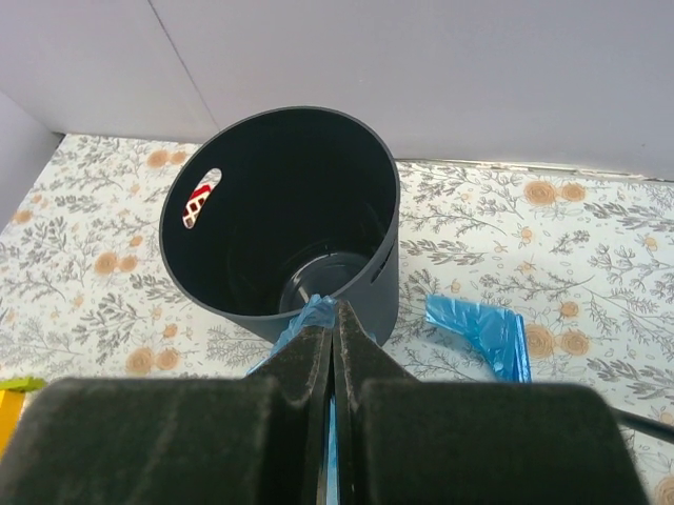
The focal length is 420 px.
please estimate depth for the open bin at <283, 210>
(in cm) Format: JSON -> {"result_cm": 46.2}
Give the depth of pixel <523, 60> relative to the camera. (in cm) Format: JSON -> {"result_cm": 44.6}
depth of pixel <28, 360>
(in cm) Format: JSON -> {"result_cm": 58.4}
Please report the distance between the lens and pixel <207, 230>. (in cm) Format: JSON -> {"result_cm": 38.4}
